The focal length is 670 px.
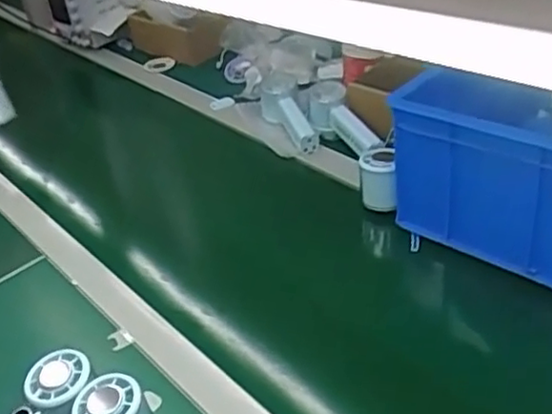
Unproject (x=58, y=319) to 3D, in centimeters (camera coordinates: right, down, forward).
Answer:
(-23.9, 12.3, 73.5)

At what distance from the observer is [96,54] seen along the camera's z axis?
129.3 centimetres

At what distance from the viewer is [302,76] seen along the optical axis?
3.622 ft

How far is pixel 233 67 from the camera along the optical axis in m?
1.157

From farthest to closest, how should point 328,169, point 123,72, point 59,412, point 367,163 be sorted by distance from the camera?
point 123,72, point 328,169, point 367,163, point 59,412

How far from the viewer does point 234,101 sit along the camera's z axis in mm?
1056

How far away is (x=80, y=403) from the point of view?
554 mm

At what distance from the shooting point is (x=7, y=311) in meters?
0.754

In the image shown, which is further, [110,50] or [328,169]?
[110,50]

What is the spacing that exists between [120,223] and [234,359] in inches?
24.40

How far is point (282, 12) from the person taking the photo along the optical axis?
11.23 inches

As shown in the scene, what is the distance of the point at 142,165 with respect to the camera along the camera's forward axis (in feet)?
5.236

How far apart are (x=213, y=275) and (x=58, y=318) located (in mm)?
1060

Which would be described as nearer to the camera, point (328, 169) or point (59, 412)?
point (59, 412)

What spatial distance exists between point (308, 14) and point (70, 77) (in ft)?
4.229

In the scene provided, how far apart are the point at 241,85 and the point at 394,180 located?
0.437m

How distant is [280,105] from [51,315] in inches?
17.24

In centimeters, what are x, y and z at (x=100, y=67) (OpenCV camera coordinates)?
(-33.7, -26.8, 128.3)

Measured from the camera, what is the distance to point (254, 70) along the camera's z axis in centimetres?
114.2

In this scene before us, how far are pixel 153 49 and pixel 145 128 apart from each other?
7.99 inches

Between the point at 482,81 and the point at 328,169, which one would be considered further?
the point at 328,169

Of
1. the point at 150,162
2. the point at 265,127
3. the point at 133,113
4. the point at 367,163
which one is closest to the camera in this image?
the point at 367,163

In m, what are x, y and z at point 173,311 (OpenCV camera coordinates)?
(-0.223, 0.226, 1.451)
